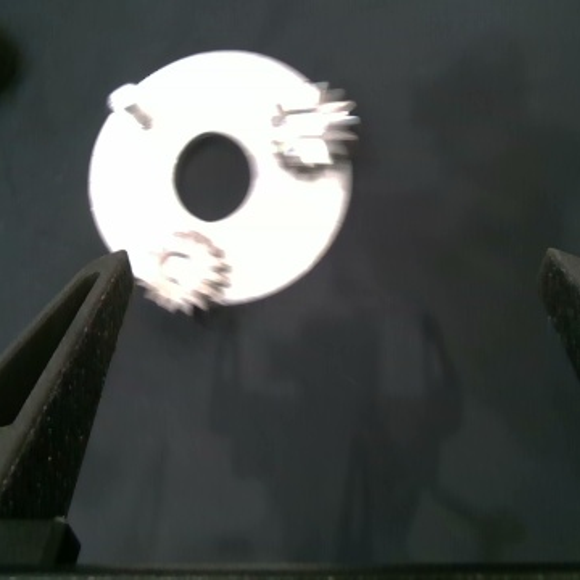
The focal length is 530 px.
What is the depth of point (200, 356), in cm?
29.3
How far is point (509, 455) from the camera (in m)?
0.28
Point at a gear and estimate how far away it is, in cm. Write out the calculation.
Location: (186, 289)
Edges: (167, 308), (210, 242)
Size in the image = sqrt((210 - 167)^2 + (308 - 242)^2) = 79 px
True size ≈ 4.2 cm
Distance = focal length * true size / size in the image = 530 * 4.2 / 79 = 28.2 cm
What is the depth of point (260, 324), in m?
0.29
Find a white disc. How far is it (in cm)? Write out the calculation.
Location: (218, 91)
Edges: (99, 137), (345, 209)
Size in the image = sqrt((345 - 99)^2 + (209 - 137)^2) = 256 px
True size ≈ 14.6 cm
Distance = focal length * true size / size in the image = 530 * 14.6 / 256 = 30.2 cm
